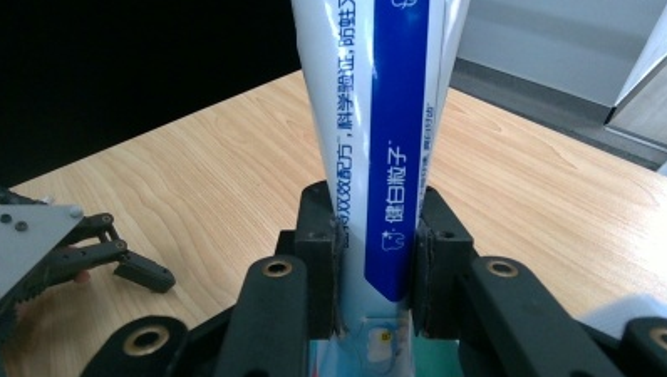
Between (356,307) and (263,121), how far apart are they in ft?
1.28

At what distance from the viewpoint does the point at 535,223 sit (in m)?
0.31

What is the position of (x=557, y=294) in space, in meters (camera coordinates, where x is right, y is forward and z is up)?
(0.161, 0.260, -0.076)

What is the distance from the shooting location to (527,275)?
69mm

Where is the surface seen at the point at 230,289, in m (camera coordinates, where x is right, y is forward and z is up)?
(-0.080, 0.281, -0.078)

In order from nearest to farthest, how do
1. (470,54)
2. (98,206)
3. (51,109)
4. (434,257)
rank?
(434,257) → (98,206) → (51,109) → (470,54)

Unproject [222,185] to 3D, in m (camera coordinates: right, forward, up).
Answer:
(-0.113, 0.369, 0.003)

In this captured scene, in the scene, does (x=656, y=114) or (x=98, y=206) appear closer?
(x=98, y=206)

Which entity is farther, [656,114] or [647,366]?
[656,114]

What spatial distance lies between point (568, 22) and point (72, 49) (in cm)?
144.7

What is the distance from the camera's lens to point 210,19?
0.70 m

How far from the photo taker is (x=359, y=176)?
0.08 metres

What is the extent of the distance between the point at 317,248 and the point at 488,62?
1.71 m

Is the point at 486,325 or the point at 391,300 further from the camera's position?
the point at 391,300

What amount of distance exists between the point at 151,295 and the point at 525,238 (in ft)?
0.99

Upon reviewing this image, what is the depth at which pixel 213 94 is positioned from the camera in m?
0.78

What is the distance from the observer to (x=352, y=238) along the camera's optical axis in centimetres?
8.1

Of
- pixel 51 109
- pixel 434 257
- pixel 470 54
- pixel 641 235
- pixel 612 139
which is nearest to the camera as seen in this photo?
pixel 434 257

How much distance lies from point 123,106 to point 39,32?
159 mm

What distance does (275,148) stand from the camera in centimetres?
40.8

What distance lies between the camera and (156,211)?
348mm

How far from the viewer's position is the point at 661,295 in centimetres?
25.4

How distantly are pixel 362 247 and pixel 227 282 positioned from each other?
0.23m
